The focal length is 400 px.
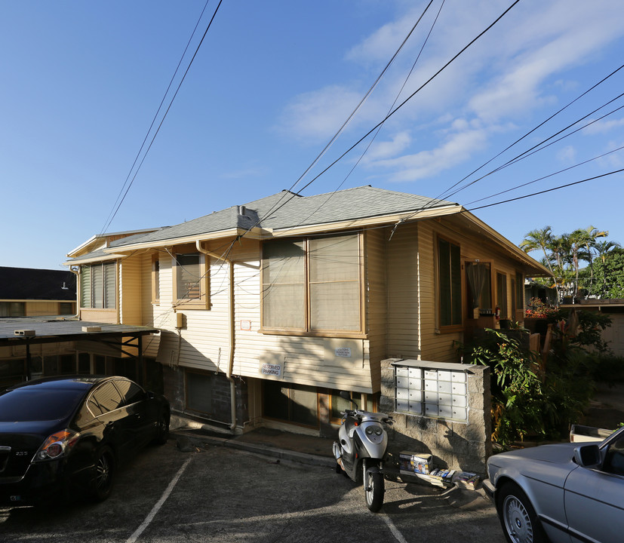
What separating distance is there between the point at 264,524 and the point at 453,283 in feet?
22.5

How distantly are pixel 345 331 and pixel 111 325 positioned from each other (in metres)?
7.28

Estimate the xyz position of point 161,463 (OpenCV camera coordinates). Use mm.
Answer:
(-2683, 3415, 7180)

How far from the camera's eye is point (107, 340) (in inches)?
459

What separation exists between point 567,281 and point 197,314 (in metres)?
37.7

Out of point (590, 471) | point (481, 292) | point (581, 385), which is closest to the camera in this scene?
point (590, 471)

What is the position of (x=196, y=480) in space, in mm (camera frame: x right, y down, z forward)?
(-1845, 3346, 6453)

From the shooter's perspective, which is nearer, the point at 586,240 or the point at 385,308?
the point at 385,308

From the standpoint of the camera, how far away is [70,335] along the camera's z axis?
9094mm

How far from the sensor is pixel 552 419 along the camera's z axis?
7711 mm

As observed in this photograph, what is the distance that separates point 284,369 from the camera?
28.6ft

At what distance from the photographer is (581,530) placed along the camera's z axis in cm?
335

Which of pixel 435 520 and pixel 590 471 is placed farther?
pixel 435 520

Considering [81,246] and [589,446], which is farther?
[81,246]

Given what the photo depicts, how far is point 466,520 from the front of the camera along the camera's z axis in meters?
4.99

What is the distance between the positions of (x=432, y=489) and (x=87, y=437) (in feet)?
16.1

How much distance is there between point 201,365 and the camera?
1034cm

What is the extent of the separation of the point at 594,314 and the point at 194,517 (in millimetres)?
16776

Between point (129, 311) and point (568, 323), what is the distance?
53.6ft

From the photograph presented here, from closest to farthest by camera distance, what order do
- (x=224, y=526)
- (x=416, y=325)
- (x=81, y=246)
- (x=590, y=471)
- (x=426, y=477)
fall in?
(x=590, y=471) < (x=224, y=526) < (x=426, y=477) < (x=416, y=325) < (x=81, y=246)

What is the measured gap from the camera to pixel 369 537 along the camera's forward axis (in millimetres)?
4609

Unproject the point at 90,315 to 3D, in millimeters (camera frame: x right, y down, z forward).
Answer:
(-7648, 1527, 13969)

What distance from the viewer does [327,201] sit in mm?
10398
